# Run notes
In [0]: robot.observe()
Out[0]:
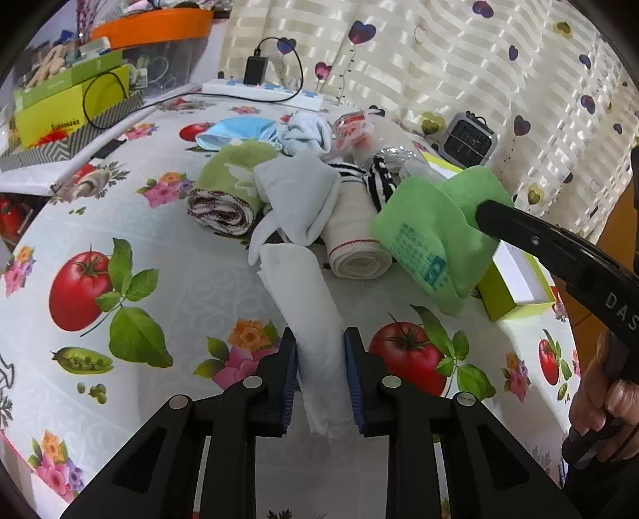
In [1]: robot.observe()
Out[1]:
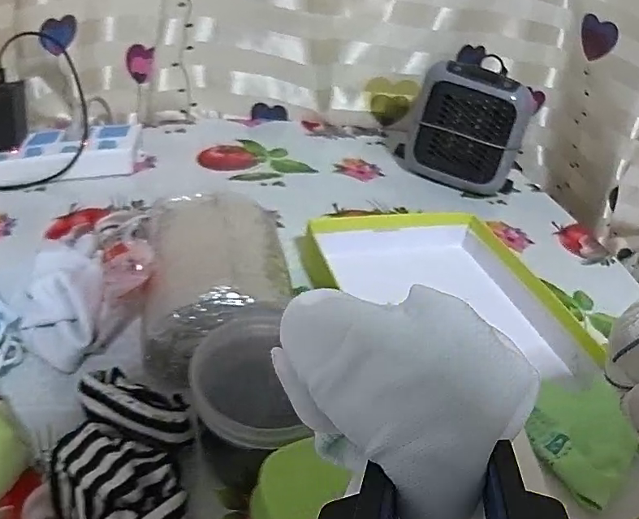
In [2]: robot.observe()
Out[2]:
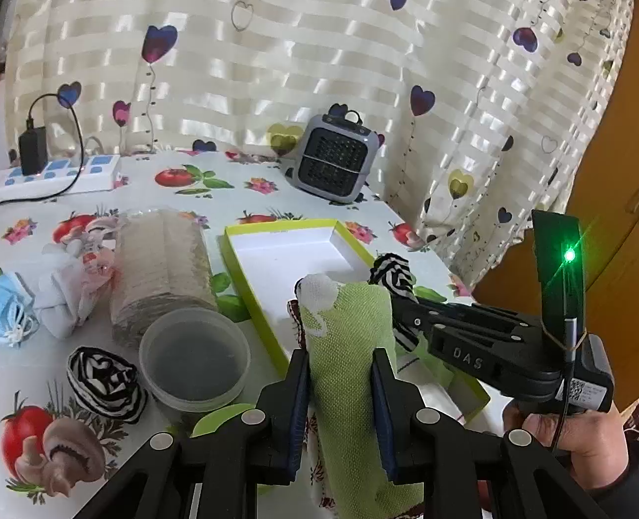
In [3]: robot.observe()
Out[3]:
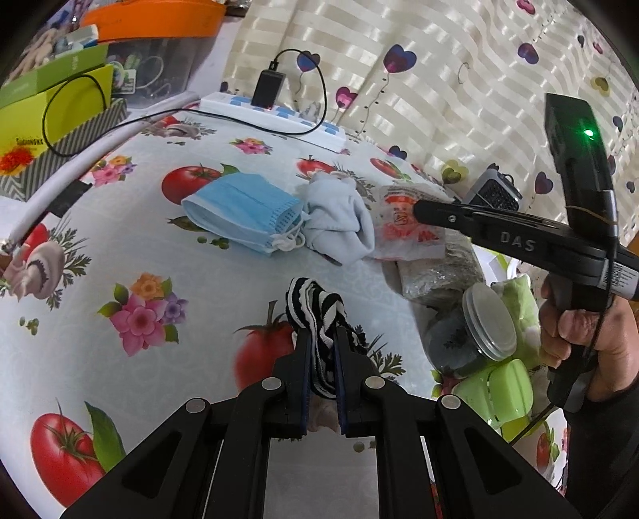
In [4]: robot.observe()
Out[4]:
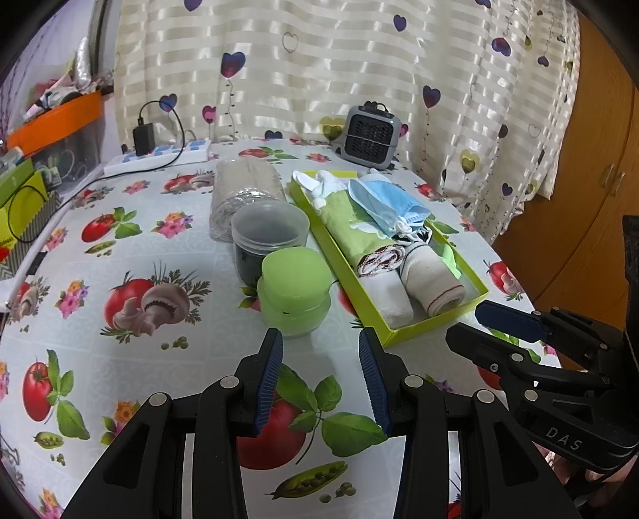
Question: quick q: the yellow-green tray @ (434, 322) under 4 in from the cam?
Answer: no

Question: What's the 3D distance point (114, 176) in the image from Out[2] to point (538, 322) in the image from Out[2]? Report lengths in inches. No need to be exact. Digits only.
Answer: 21

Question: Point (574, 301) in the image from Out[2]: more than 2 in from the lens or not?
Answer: yes

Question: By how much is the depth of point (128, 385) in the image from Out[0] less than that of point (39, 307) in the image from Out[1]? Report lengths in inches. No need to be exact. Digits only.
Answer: 7

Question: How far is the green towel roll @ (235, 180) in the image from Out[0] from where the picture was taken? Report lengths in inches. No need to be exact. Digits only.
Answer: 7

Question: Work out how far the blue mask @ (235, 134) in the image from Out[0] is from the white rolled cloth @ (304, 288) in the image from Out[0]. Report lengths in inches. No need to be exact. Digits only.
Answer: 8

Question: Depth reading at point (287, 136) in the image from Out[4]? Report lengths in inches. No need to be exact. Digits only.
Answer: 22

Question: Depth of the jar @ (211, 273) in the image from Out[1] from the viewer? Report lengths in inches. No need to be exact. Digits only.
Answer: 10

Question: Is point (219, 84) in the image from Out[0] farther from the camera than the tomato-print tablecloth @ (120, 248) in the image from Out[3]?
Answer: yes

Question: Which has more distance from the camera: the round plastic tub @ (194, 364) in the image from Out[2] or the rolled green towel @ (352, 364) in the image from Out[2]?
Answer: round plastic tub

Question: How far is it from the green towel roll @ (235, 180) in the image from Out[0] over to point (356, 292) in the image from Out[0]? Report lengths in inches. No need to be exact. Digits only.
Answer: 5

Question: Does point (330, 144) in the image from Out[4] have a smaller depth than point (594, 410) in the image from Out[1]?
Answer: no

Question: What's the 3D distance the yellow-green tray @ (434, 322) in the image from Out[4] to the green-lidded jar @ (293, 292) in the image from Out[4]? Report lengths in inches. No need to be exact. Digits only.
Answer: 5

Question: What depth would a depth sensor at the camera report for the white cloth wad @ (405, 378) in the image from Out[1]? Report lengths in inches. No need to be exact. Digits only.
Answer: 4

